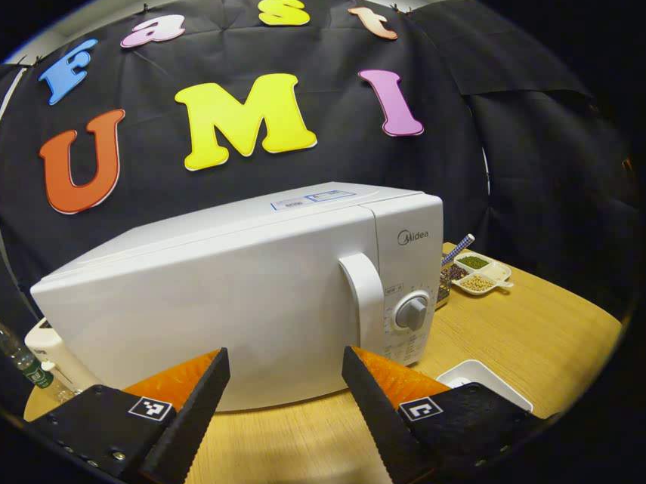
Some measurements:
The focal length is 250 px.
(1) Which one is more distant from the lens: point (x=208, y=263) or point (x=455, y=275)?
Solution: It's point (x=455, y=275).
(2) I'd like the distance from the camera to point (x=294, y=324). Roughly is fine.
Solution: Point (x=294, y=324) sits about 17 cm away.
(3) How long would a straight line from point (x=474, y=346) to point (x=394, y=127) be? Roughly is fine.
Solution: roughly 67 cm
